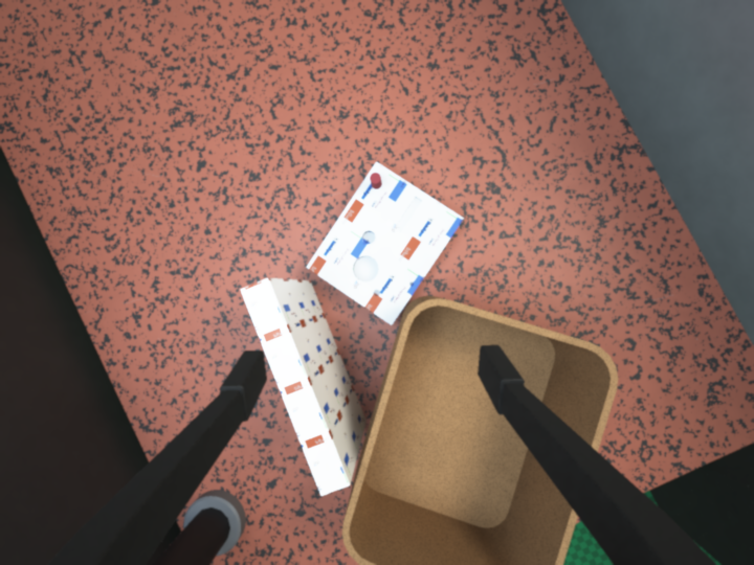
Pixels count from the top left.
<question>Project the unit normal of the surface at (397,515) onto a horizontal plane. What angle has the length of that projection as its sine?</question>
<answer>Approximately 90 degrees</answer>
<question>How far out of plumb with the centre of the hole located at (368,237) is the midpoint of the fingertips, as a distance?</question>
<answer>Approximately 0.109 metres</answer>
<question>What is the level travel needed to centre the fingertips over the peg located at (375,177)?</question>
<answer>Approximately 0.181 metres</answer>
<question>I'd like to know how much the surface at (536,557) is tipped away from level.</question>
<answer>Approximately 90 degrees</answer>
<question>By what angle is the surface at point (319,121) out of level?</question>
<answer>Approximately 0 degrees</answer>
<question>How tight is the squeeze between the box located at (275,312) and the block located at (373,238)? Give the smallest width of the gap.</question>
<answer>Approximately 0.017 metres</answer>
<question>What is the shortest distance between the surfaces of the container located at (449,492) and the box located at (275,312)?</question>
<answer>Approximately 0.006 metres</answer>
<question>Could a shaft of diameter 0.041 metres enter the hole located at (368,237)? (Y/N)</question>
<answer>N</answer>
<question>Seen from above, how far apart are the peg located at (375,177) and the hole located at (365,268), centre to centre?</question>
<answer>Approximately 0.121 metres</answer>
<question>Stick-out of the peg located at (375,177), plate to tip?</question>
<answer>Approximately 0.029 metres</answer>
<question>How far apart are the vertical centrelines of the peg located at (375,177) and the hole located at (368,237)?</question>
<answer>Approximately 0.076 metres</answer>
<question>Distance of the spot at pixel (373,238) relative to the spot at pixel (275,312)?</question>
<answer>Approximately 0.203 metres</answer>
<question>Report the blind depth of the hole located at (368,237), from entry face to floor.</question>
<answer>Approximately 0.015 metres</answer>
